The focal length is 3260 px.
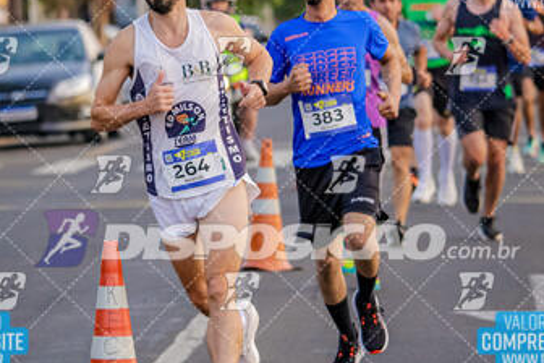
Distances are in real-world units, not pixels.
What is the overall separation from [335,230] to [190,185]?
2581 mm

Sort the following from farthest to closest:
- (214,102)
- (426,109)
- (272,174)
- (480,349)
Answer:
1. (426,109)
2. (272,174)
3. (480,349)
4. (214,102)

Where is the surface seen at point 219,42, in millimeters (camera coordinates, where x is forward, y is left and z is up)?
(13622, 220, 578)

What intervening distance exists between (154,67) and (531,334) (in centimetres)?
438

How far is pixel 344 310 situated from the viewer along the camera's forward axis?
15795 mm

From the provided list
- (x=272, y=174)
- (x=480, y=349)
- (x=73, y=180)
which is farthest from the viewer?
(x=73, y=180)

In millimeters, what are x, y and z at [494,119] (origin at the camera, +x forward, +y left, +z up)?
(23857, -1627, 456)

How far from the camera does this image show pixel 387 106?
670 inches

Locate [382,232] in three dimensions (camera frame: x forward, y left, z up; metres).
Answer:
(24.29, -0.83, -0.38)

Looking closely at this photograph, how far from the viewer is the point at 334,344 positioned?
17.2m

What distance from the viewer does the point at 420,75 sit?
24499 mm

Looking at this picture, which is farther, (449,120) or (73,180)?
(73,180)

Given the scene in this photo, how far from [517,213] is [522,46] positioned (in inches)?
179

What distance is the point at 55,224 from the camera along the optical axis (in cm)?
2808

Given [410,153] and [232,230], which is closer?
[232,230]

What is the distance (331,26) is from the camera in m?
15.9

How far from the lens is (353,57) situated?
1591 centimetres

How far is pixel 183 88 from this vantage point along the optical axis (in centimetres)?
1335

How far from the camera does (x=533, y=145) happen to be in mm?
36868

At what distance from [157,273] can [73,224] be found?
18.6 ft

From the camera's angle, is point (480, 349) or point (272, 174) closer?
point (480, 349)

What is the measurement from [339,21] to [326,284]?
1.29 meters

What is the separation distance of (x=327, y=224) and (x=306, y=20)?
1.01m
